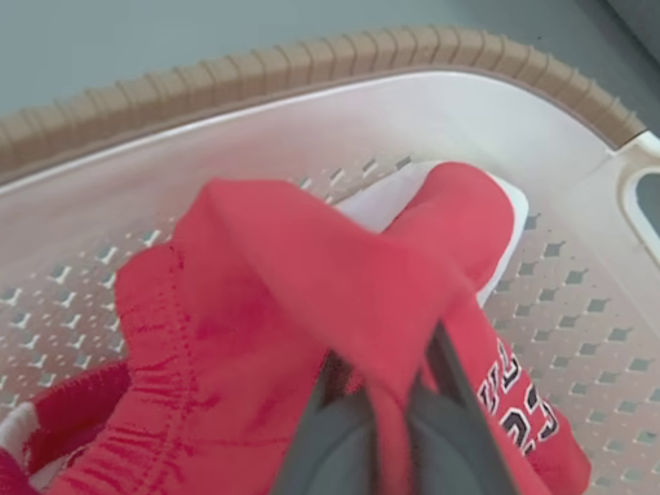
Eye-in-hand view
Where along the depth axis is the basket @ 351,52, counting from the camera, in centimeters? 15.0cm
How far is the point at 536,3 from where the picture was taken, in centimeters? 42.0cm
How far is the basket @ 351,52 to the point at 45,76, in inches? 7.8in
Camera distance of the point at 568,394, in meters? 0.230m
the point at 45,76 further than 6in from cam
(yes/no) Yes
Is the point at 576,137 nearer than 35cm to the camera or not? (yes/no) Yes
